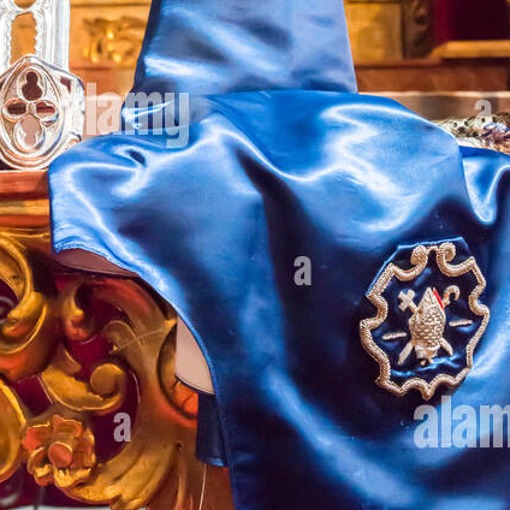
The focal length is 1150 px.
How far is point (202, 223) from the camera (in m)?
0.937
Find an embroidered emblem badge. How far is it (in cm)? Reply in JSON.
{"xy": [426, 316], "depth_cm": 95.5}
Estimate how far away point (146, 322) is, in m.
1.039
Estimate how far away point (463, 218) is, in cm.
97.3
